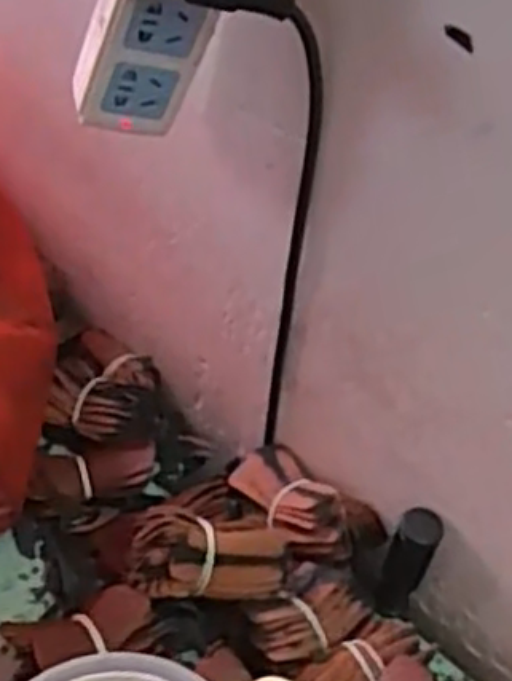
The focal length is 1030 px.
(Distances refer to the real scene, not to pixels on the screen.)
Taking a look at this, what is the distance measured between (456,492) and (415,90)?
22.6cm

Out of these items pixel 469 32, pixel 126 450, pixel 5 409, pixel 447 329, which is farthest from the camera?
pixel 126 450

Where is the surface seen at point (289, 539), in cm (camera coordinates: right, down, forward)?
(1.9, 11.6, 60.6)

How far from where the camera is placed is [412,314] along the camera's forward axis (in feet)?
1.749

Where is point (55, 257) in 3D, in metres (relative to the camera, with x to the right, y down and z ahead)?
(-0.145, -0.060, 0.734)

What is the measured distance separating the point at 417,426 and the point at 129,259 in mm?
226

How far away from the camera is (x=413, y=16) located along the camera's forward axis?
0.433 meters

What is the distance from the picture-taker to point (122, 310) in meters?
0.708

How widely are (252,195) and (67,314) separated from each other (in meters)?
0.216

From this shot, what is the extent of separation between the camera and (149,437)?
0.650m

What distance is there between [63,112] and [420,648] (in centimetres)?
39.3

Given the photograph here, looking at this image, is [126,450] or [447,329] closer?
[447,329]

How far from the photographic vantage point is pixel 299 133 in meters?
0.522

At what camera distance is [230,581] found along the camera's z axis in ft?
1.898

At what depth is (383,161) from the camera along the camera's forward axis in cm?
48.6

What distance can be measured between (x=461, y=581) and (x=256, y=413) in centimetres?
15.9

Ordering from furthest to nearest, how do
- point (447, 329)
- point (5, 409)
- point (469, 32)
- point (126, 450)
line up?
1. point (126, 450)
2. point (5, 409)
3. point (447, 329)
4. point (469, 32)

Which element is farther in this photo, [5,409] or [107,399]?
[107,399]

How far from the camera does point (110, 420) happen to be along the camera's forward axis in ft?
2.140

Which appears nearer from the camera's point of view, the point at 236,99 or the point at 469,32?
the point at 469,32

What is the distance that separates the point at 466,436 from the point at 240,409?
171 millimetres

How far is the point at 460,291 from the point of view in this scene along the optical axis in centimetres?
50.5

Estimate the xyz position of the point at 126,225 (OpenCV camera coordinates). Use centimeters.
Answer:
(-8.4, -7.4, 66.0)
